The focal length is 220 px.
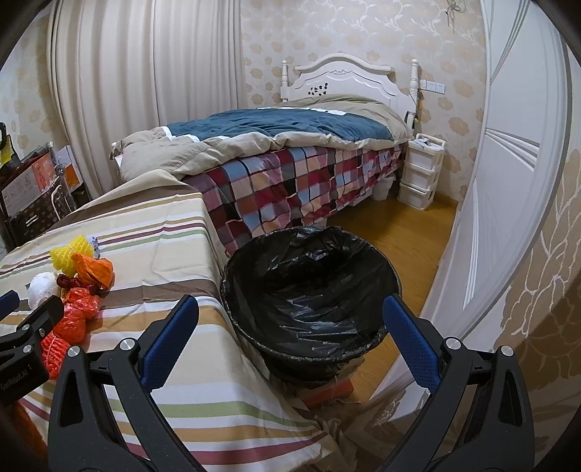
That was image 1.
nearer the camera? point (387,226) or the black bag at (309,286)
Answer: black bag at (309,286)
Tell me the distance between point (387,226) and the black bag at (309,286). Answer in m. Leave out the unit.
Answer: 1.19
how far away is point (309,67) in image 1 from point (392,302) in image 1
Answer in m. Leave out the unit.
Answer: 2.60
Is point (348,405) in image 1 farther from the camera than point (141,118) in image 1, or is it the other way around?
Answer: point (141,118) in image 1
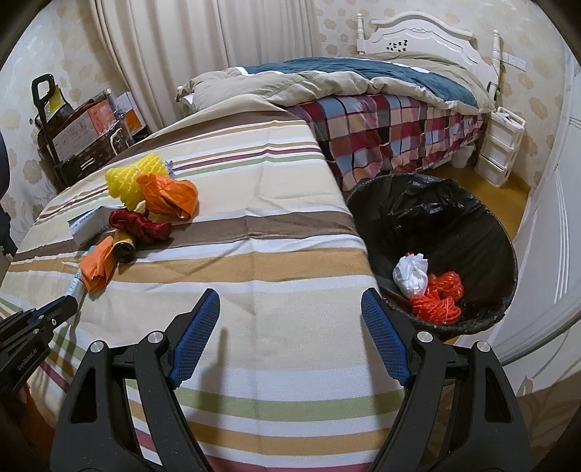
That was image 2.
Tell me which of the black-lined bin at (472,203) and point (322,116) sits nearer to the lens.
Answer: black-lined bin at (472,203)
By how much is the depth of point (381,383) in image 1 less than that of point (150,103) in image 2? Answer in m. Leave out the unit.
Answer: 0.75
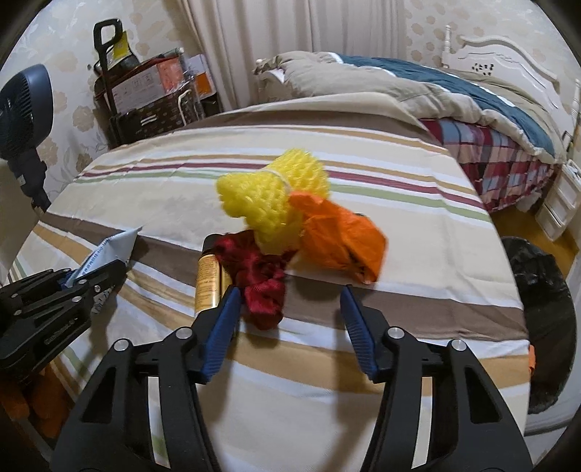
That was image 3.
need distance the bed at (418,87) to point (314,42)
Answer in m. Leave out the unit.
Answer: 1.62
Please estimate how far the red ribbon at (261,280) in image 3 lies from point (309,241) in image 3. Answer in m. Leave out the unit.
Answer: 0.03
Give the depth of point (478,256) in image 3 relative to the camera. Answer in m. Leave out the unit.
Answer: 0.13
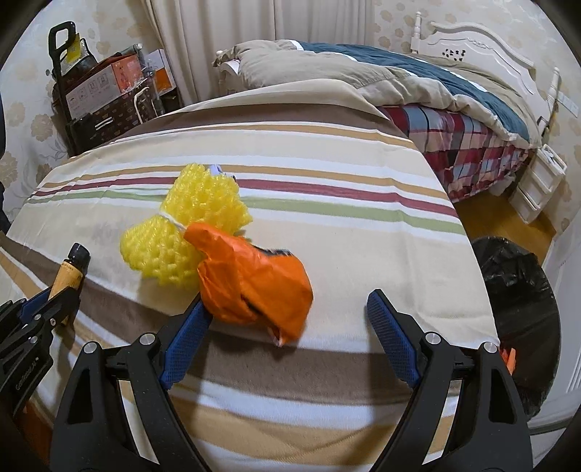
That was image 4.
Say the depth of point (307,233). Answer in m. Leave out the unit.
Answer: 0.15
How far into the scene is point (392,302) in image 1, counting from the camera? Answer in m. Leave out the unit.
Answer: 0.10
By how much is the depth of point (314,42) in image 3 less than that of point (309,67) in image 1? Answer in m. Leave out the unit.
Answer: 0.60
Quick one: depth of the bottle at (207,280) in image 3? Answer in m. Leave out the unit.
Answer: 0.12
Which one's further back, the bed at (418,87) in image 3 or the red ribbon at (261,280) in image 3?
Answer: bed
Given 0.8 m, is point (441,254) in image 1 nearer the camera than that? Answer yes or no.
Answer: no
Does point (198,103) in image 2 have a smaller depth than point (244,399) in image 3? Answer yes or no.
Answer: no
